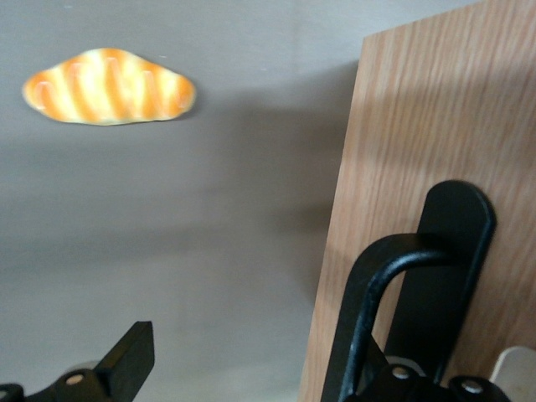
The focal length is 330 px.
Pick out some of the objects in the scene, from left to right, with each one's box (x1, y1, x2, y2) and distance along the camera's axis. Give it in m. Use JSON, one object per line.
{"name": "orange bread toy", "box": [23, 49, 195, 126], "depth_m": 0.266}
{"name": "wooden cabinet door", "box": [299, 0, 536, 402], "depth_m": 0.134}

